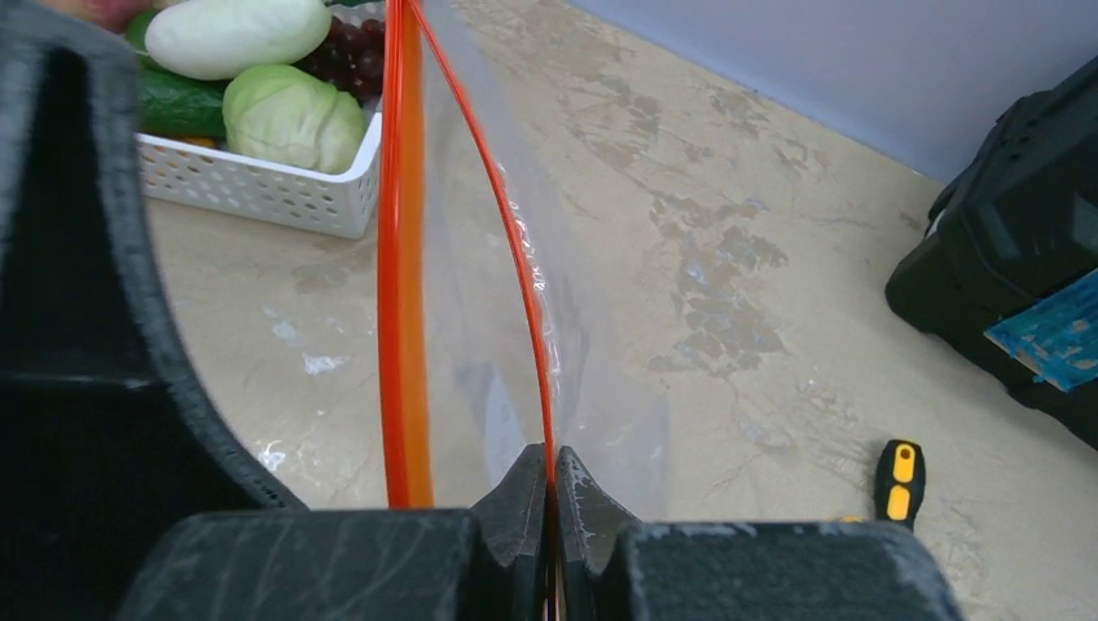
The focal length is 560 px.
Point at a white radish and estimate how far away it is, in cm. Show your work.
Position in the image: (211, 38)
Edge pixels: (145, 40), (323, 40)
Span in pixels = 323 - 145 = 178 px
Actual span ≈ 11.7 cm
Distance = focal length · actual span / span in pixels = 560 · 11.7 / 178 = 36.8 cm
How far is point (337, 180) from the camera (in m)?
0.355
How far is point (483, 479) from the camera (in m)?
0.372
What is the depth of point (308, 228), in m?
0.419
